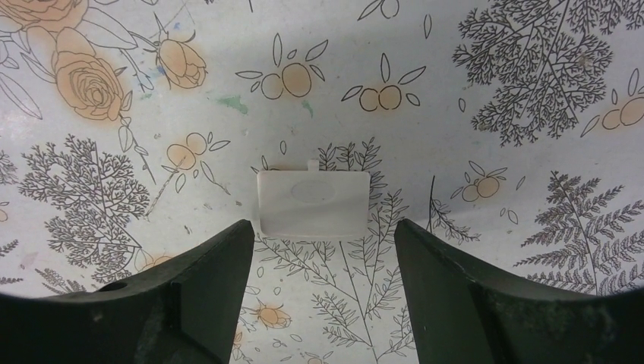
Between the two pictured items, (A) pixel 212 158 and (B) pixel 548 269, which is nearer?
(A) pixel 212 158

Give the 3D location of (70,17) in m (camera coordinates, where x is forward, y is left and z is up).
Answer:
(0.117, 0.092, 0.061)

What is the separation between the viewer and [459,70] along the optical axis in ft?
0.40

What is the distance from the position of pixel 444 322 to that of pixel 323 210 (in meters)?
0.07

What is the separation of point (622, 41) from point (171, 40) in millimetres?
162

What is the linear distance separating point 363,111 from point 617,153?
108 millimetres

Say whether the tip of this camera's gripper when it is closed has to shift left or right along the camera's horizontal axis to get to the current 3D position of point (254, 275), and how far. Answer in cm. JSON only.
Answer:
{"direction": "left", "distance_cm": 3.6}

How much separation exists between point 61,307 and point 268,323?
0.528 feet

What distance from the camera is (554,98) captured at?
0.413 feet

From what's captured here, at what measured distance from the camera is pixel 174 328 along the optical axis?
0.242 ft

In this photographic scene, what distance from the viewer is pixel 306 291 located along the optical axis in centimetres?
17.7

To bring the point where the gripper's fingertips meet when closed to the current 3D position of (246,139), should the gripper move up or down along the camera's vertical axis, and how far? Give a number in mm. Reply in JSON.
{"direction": "up", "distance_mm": 37}

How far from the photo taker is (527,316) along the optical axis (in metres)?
0.05

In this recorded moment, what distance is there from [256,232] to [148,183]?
54mm

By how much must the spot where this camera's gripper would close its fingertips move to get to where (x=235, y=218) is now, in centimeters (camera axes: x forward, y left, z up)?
(0.7, 4.2, 0.3)

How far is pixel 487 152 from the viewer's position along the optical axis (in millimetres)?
137

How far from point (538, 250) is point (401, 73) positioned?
0.11m

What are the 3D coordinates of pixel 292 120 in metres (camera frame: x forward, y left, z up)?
(0.133, 0.013, 0.027)

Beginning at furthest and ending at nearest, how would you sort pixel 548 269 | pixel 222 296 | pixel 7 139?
pixel 548 269 > pixel 7 139 > pixel 222 296

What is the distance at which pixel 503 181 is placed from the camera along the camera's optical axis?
14.3 centimetres

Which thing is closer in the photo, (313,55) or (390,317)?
(313,55)

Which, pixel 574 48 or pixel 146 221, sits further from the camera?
pixel 146 221

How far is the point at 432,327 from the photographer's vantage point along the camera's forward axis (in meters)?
0.10

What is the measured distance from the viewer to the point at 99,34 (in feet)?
0.39

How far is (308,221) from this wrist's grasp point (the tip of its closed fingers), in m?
0.008

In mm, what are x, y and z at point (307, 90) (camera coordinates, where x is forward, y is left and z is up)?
(127, 7, 37)

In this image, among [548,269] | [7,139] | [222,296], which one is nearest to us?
[222,296]
